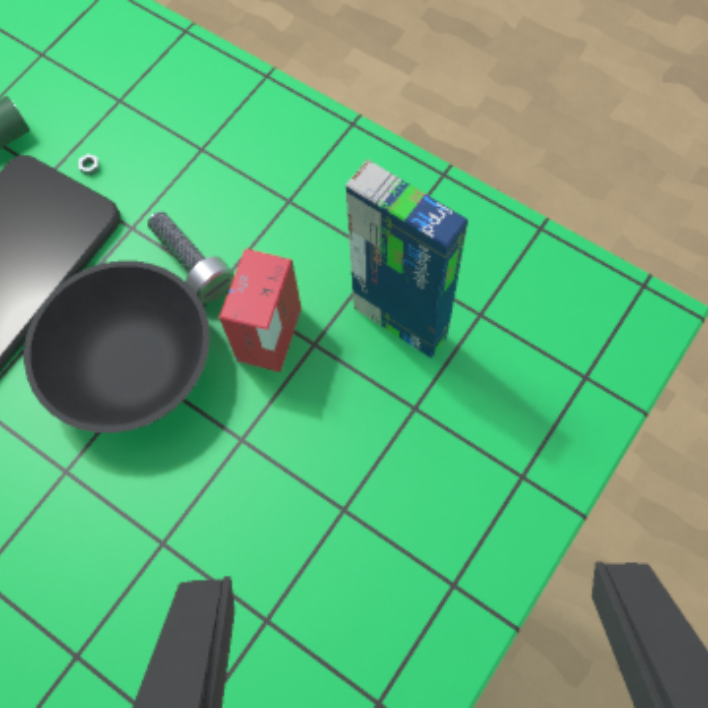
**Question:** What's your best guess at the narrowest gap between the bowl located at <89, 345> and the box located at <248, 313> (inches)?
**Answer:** 0.3 inches

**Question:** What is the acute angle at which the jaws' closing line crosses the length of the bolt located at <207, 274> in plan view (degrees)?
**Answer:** 52 deg

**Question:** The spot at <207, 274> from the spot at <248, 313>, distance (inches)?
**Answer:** 2.0 inches

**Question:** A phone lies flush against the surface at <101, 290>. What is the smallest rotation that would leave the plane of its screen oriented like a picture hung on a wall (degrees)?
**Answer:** 31 deg

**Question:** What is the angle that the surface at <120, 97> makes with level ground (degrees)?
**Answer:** 0 deg

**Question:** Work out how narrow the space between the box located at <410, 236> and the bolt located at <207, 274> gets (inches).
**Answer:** 2.4 inches

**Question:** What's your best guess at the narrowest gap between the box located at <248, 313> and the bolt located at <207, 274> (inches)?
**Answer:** 0.5 inches

